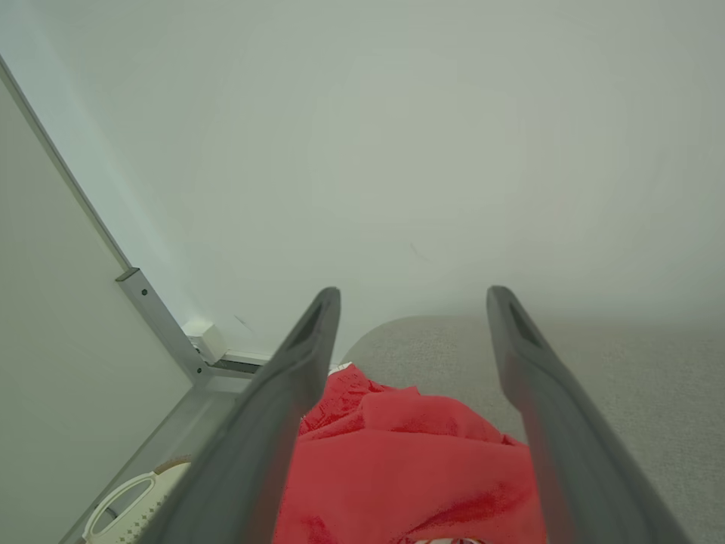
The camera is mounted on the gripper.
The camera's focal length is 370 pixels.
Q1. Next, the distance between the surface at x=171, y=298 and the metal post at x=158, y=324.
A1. Roughly 7.6 centimeters.

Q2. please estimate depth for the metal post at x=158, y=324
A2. Roughly 83.6 centimeters.

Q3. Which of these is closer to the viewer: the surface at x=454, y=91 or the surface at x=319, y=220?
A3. The surface at x=454, y=91.

